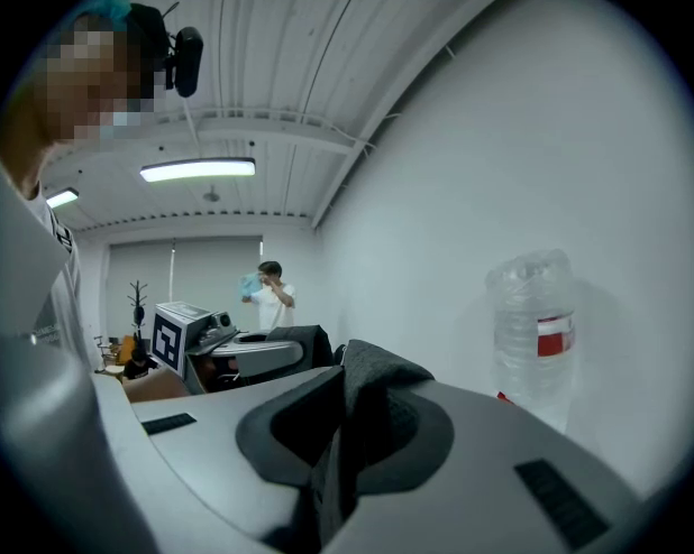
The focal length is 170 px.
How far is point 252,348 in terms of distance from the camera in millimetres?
167

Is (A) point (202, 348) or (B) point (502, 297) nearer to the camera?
(A) point (202, 348)

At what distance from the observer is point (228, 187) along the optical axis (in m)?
1.904

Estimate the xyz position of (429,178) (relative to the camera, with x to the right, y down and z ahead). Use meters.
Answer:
(0.500, -0.604, 0.893)

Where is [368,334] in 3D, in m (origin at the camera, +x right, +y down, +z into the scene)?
(0.209, 0.555, 1.561)

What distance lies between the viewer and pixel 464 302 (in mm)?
728

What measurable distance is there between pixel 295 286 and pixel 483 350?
107.62 inches

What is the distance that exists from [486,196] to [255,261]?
10.436 feet

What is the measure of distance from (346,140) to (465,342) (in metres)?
1.843

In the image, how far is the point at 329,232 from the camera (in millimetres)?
2591

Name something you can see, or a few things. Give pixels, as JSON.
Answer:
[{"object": "white shirt", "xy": [270, 298]}]

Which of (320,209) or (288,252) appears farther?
(288,252)

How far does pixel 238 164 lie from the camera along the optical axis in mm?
1200

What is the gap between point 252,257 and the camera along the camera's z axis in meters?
2.813

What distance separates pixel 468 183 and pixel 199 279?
11.902 feet

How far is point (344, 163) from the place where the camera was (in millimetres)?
1579

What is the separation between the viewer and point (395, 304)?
1.224 m

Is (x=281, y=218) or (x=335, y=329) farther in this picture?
(x=281, y=218)
